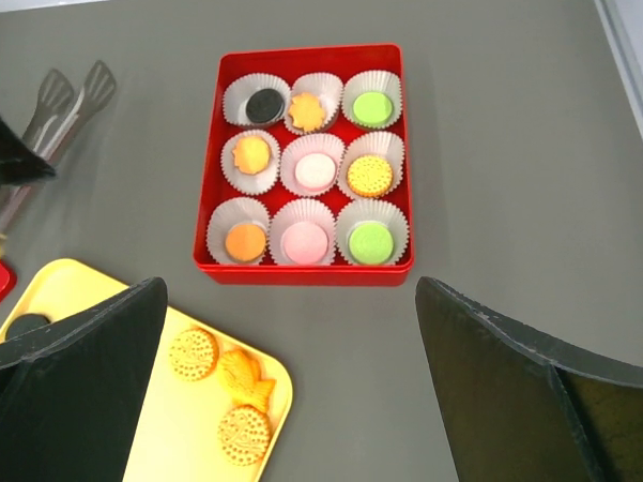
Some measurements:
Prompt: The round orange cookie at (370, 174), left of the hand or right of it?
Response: right

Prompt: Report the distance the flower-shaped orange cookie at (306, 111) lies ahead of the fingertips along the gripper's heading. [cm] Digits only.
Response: 32.5

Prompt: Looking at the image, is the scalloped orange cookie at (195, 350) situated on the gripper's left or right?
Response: left

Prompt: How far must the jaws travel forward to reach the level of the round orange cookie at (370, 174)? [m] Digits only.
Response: 0.247

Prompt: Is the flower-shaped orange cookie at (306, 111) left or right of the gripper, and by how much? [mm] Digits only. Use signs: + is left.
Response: -11

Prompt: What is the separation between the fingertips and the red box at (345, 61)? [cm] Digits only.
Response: 38.7

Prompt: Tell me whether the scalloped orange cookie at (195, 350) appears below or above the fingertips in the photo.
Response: below

